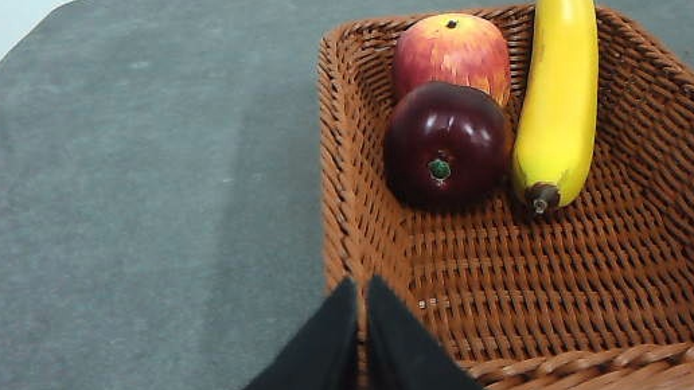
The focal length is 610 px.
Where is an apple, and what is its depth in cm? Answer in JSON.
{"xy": [452, 47], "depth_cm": 33.3}
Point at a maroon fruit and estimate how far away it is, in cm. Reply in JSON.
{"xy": [449, 137], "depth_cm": 29.0}
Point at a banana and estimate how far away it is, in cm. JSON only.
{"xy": [554, 147], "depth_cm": 29.2}
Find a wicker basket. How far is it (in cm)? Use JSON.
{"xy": [631, 303], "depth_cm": 26.0}
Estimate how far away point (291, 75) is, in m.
0.485
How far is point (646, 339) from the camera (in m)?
0.244
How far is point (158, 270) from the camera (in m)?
0.303
